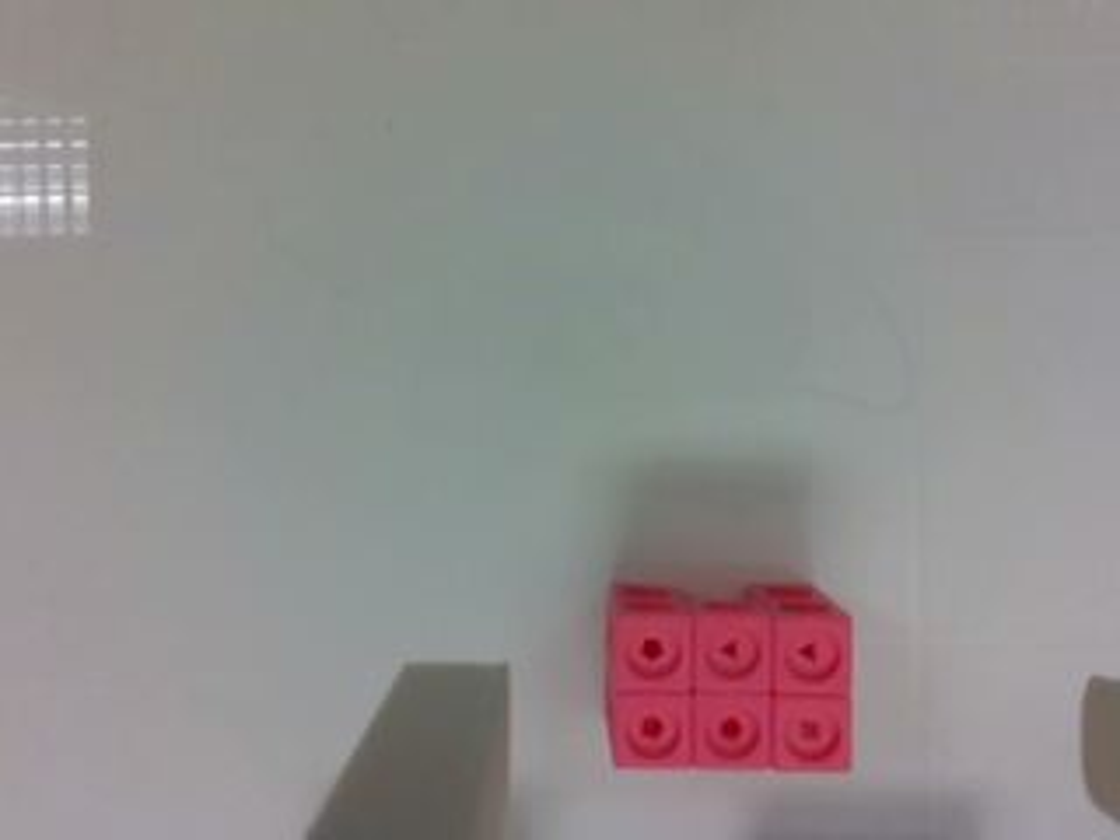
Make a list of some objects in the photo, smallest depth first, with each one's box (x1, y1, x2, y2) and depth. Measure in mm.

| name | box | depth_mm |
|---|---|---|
| pink plastic cube block | [609, 584, 693, 693] | 266 |
| pink plastic cube block | [746, 584, 854, 693] | 266 |
| pink plastic cube block | [693, 602, 774, 693] | 267 |
| pink plastic cube block | [693, 693, 774, 770] | 271 |
| pink plastic cube block | [774, 696, 854, 774] | 272 |
| pink plastic cube block | [609, 693, 693, 770] | 272 |

